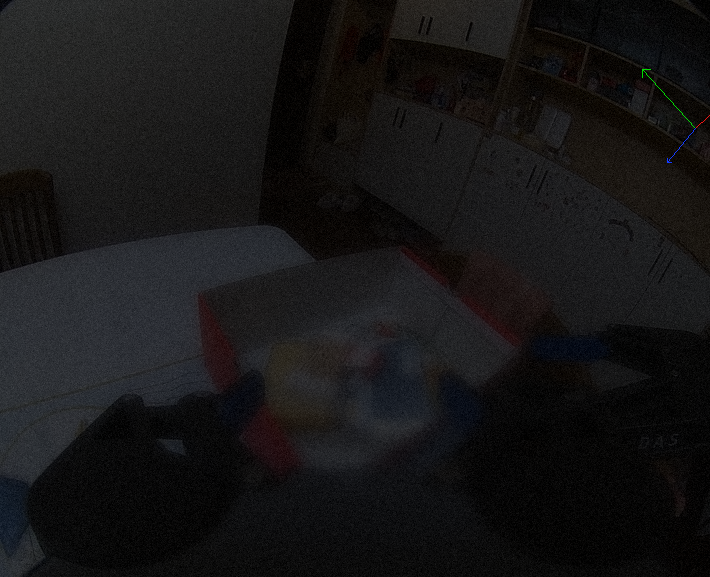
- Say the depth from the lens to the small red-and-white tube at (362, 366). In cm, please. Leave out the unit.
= 30.0
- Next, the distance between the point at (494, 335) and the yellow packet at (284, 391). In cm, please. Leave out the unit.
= 24.2
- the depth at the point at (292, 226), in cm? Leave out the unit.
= 224.6
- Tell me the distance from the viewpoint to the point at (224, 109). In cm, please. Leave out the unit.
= 102.4
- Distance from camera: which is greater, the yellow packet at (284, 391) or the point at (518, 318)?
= point at (518, 318)
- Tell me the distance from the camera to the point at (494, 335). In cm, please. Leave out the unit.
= 36.2
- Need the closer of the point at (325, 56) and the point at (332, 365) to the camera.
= point at (332, 365)
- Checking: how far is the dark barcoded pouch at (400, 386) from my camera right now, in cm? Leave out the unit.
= 31.3
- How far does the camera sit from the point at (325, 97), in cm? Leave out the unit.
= 265.8
